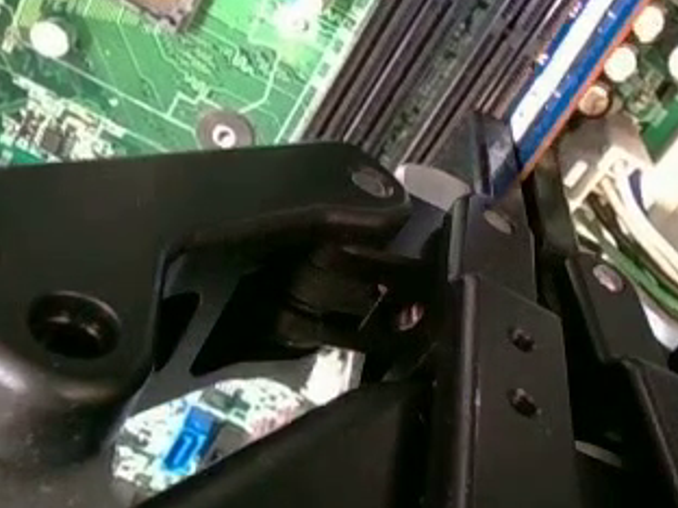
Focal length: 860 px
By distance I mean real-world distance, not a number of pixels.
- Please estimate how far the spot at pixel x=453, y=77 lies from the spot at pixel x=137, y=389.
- around 11.1 centimetres
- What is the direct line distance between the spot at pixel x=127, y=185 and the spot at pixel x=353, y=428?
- around 3.4 centimetres
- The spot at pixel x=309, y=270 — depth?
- around 10.8 centimetres
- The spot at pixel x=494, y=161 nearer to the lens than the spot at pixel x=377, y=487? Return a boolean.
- false
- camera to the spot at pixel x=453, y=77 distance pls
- around 16.8 centimetres
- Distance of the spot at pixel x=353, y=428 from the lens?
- around 8.1 centimetres
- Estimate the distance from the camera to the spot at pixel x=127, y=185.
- around 9.2 centimetres
